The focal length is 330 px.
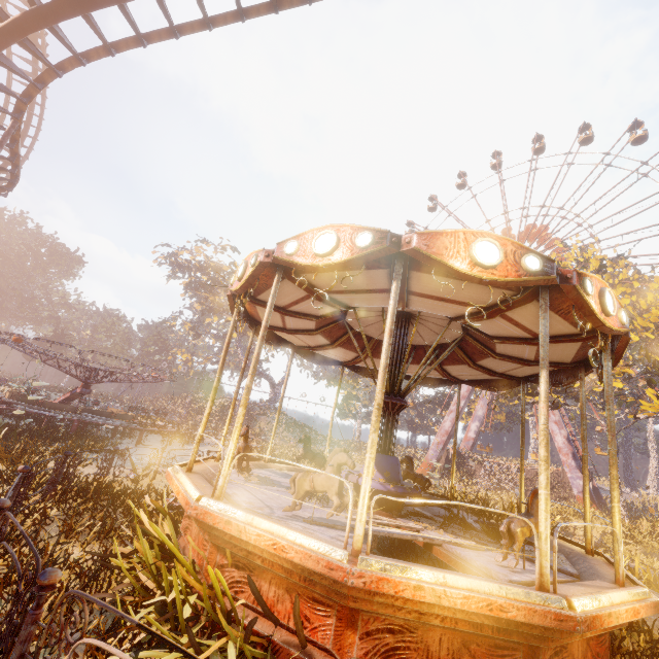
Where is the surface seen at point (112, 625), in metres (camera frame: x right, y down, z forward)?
(-2.52, 3.45, 3.84)

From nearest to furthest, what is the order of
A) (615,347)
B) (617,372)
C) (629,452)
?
(615,347) → (617,372) → (629,452)

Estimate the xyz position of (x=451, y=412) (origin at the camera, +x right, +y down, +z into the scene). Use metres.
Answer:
(14.03, 9.53, 37.88)

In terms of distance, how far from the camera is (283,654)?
3.34m

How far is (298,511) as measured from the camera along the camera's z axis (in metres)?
4.91

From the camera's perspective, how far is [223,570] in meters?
3.93

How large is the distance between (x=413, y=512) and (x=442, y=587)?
433 centimetres

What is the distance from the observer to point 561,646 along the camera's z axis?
348 cm

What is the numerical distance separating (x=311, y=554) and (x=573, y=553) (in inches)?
217

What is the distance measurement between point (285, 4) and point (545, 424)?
11649 mm

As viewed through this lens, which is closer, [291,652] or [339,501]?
[291,652]

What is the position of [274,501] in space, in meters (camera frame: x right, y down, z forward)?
(-0.89, 2.78, 5.30)

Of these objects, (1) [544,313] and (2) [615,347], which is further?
(2) [615,347]

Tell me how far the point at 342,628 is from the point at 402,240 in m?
4.23

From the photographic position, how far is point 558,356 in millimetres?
6480

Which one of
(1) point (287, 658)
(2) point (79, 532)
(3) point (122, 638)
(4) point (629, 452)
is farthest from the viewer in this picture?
(4) point (629, 452)

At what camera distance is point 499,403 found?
49719 mm

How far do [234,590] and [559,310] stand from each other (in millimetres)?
5628

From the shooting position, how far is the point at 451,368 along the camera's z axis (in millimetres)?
8906

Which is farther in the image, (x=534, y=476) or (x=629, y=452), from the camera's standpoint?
(x=629, y=452)

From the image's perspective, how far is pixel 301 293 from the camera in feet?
19.7

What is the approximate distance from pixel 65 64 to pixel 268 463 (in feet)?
40.4

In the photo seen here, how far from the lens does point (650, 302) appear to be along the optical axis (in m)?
17.7
